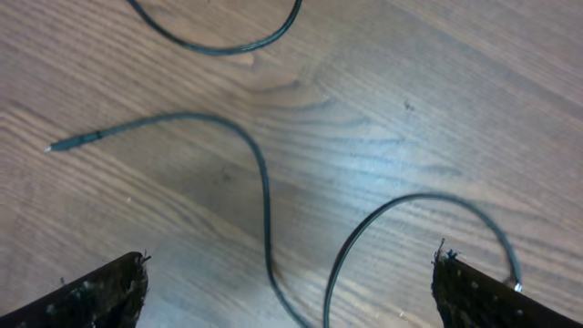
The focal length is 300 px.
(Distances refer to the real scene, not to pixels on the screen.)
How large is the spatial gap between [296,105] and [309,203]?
0.255 ft

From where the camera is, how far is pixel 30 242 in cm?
22.9

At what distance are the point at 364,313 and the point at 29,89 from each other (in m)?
0.317

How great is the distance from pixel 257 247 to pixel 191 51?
16.2 cm

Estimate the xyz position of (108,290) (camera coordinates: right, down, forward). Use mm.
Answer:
(-48, 33, 76)

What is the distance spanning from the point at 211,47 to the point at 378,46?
0.131m

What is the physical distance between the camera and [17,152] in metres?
0.229

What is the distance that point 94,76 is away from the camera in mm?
229

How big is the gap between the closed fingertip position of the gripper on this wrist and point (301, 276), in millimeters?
148

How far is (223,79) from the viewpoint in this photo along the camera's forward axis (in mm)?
231

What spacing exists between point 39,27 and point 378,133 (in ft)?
0.909

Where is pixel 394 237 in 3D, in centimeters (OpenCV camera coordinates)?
(8.1, 5.8, 23.4)

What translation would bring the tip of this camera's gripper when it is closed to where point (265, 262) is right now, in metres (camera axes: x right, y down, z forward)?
(-0.020, 0.043, 0.137)

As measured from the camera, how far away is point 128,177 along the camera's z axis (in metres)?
0.230

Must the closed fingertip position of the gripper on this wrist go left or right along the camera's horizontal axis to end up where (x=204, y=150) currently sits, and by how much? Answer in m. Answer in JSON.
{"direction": "left", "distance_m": 0.068}

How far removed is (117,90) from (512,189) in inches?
12.73

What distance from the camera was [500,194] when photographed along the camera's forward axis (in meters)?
0.235

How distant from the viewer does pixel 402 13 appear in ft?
0.765

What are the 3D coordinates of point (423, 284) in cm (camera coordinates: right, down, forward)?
(10.4, 9.6, 23.4)

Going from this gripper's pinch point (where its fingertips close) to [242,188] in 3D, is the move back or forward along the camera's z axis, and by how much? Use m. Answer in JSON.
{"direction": "forward", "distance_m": 0.136}

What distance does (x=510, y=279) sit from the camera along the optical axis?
23.5 centimetres

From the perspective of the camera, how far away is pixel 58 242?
0.230 meters
